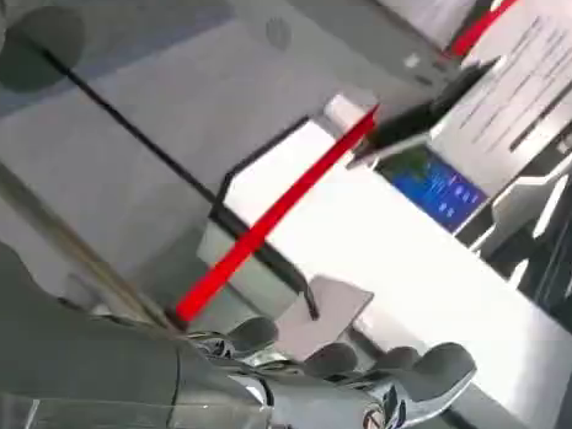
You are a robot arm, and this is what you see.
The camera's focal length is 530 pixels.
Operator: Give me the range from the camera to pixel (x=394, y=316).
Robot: Roughly 323.6 cm.
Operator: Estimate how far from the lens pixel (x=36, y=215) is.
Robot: About 125.3 cm from the camera.
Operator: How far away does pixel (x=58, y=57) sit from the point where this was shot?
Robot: It's roughly 166.3 cm from the lens.
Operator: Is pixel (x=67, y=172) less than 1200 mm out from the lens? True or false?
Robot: False.
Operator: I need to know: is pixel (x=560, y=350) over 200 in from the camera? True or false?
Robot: False.
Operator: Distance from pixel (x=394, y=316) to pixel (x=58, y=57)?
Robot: I get 234.2 cm.
